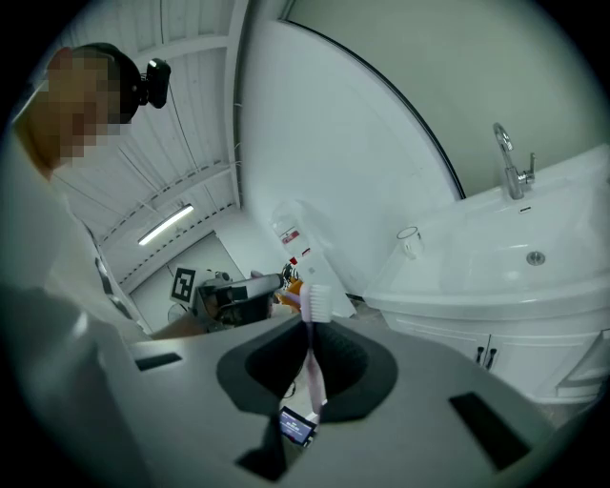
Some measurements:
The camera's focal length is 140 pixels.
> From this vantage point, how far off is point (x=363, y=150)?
64.8 centimetres
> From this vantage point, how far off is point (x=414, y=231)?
43.5 centimetres
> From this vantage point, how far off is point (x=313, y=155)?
94.3 centimetres
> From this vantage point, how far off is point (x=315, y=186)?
111.0 centimetres
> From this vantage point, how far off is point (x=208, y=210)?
323.2 centimetres
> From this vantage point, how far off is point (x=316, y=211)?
129.6 centimetres
